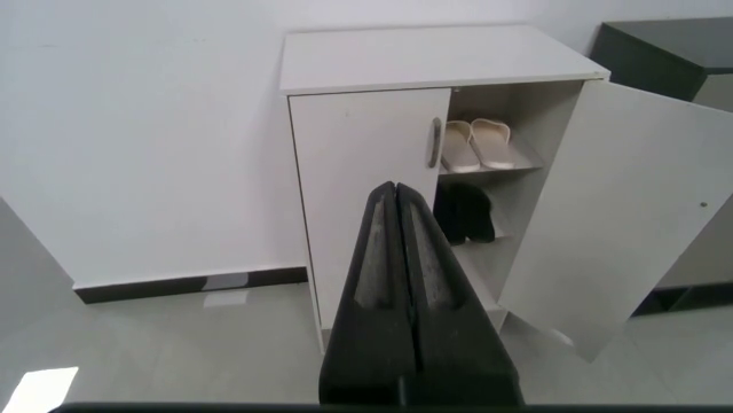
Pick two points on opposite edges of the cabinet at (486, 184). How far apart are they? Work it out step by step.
Actual size ≈ 69.7 cm
Edge pixels: (298, 165), (717, 208)
Size in the image = √((717 - 298)² + (208 - 165)²) = 421 px
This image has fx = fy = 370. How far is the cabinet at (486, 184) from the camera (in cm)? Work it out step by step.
Depth = focal length × actual size / size in the image = 370 × 69.7 / 421 = 61.3 cm
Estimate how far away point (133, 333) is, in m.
1.124
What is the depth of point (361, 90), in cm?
58.3
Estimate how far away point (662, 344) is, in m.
1.120
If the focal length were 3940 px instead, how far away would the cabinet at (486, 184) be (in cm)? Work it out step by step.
Depth = focal length × actual size / size in the image = 3940 × 69.7 / 421 = 652.3 cm
